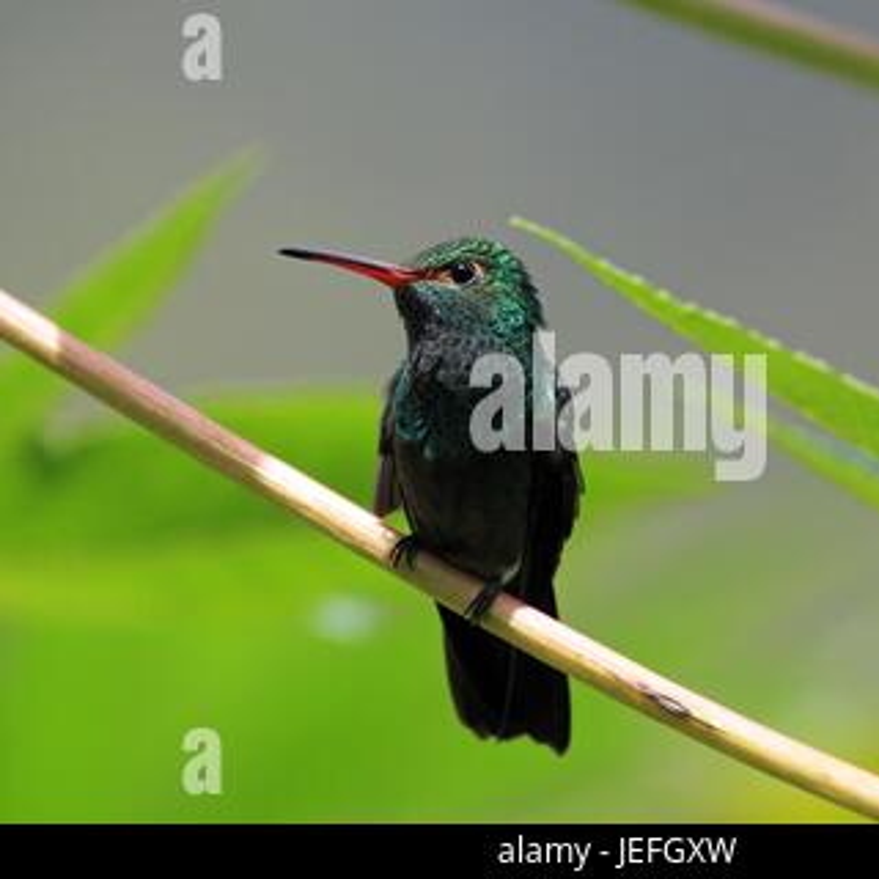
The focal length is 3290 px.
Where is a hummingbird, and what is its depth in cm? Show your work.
Location: (468, 479)
Opposite edges: (435, 248), (523, 732)
Apparent size = √((523 − 435)² + (732 − 248)²) = 492 px
True size ≈ 7.3 cm
Depth = focal length × true size / apparent size = 3290 × 7.3 / 492 = 48.8 cm
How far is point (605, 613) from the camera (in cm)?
43.4
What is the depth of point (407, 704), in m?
0.419
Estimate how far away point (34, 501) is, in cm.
41.1
